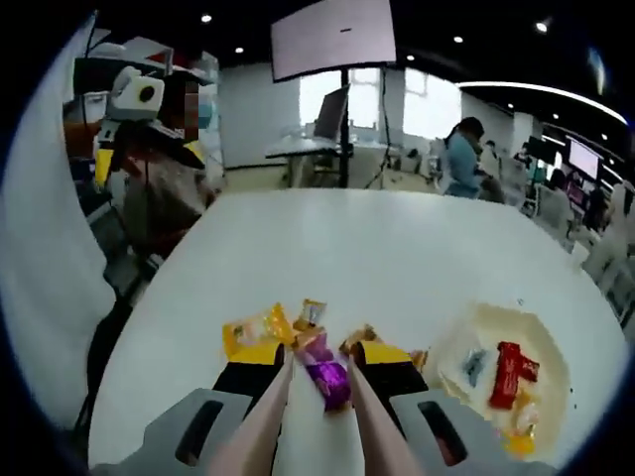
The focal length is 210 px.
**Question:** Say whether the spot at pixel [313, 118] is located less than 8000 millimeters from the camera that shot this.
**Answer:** Yep.

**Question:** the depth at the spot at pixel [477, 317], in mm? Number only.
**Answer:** 182

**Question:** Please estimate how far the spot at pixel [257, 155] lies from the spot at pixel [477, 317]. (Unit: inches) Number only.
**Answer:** 180.7

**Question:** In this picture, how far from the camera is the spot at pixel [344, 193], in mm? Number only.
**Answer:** 573

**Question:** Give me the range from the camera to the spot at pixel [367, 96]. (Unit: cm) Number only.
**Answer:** 367.2

